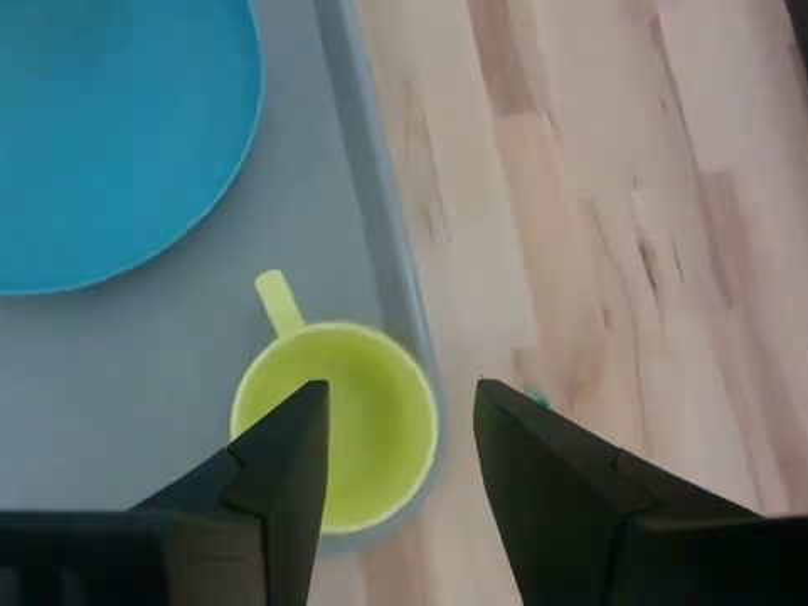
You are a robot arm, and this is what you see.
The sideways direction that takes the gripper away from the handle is right.
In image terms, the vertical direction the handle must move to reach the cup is down.
